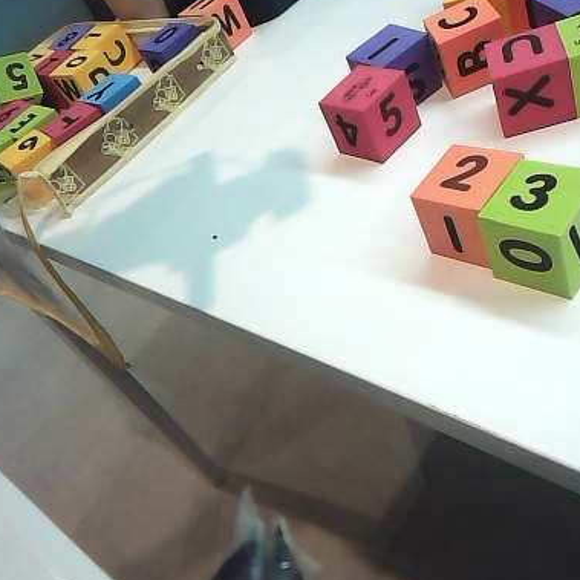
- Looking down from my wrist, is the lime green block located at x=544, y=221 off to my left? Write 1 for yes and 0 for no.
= 0
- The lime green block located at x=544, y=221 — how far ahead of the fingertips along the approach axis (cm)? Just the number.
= 26.2
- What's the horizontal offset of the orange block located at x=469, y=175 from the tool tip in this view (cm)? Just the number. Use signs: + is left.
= -8.4
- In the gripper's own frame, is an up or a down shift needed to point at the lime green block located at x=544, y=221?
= down
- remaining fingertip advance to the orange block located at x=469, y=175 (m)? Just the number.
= 0.318
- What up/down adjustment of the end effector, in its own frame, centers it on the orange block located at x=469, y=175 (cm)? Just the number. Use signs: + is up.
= -8.5
